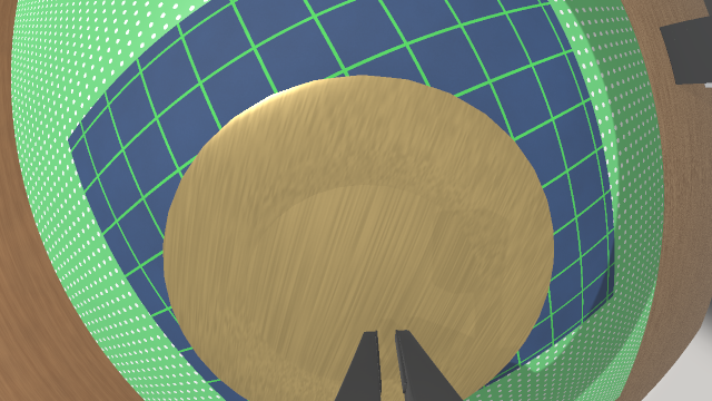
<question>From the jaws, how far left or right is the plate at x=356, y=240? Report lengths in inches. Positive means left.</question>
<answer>+0.5</answer>
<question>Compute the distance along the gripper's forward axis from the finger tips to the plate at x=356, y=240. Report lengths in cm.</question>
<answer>2.3</answer>
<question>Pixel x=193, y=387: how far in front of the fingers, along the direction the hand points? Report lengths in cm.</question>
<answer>2.0</answer>
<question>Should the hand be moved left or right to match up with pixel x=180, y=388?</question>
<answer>left</answer>
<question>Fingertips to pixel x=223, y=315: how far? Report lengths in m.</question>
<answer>0.087</answer>
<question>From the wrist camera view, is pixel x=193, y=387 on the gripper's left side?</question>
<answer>yes</answer>
